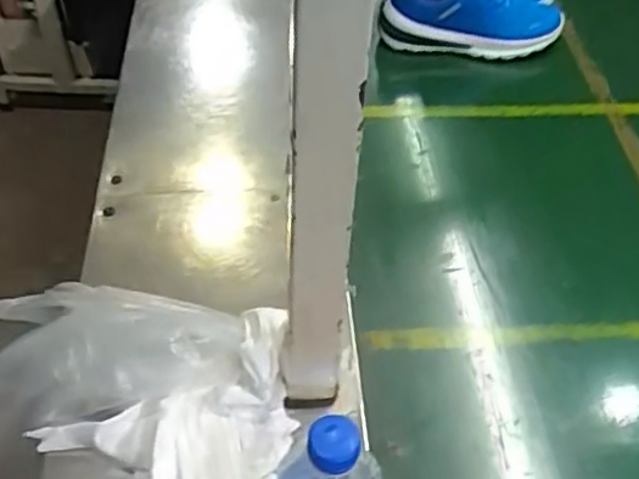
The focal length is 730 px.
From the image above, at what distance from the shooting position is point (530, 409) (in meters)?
0.669

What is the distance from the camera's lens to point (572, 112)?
957 mm

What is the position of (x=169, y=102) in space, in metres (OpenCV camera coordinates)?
(-0.193, -0.176, 0.944)

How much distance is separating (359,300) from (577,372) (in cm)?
21.8

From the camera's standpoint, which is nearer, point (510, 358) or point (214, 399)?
point (214, 399)

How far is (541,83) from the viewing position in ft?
3.476

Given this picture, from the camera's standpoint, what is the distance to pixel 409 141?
90.5 centimetres

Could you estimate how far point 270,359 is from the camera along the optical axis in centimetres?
59.7

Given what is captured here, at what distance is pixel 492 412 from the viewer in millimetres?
655

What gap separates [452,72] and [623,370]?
516 millimetres

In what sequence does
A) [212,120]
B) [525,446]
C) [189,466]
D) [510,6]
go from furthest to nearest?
[510,6], [212,120], [525,446], [189,466]

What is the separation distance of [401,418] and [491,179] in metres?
0.374

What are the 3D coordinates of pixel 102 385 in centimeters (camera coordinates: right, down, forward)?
(-17.7, 12.0, 58.8)

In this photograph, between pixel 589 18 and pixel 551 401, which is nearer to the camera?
pixel 551 401

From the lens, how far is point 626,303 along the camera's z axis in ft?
3.166

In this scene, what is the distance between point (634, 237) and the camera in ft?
3.100

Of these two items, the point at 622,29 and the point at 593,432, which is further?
the point at 622,29

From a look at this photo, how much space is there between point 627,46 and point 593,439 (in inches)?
33.69

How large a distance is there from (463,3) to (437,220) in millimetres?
344

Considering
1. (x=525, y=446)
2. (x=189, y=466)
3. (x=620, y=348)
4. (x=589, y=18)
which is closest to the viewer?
(x=189, y=466)

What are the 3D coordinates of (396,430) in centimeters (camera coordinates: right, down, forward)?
(6.7, 16.7, 63.8)

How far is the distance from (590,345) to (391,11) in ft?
1.800

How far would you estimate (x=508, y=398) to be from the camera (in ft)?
2.203
